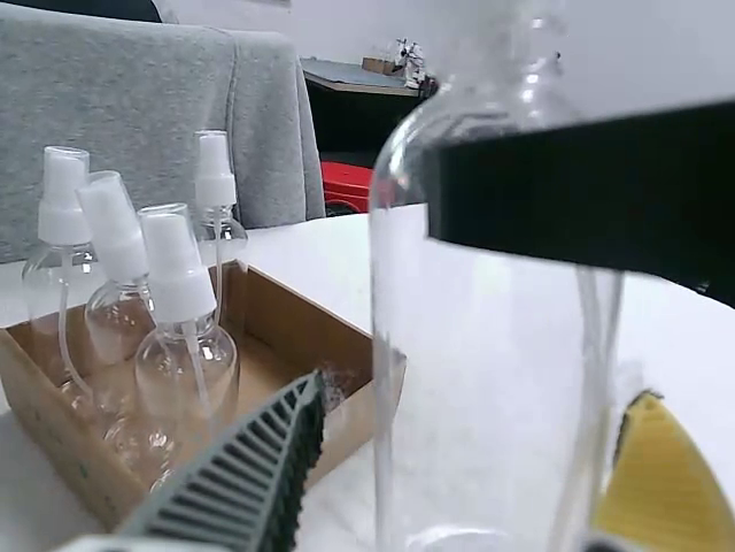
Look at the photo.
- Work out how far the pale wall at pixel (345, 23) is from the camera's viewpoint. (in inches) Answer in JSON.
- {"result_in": 81.8}
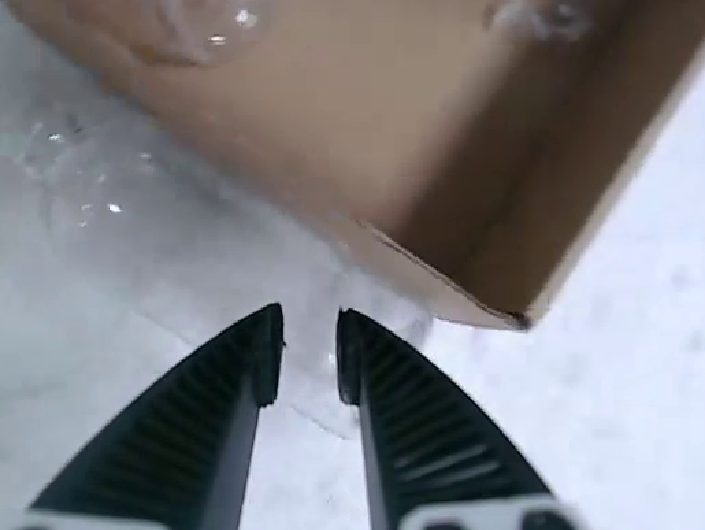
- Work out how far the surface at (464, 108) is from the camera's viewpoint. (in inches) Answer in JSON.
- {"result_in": 7.9}
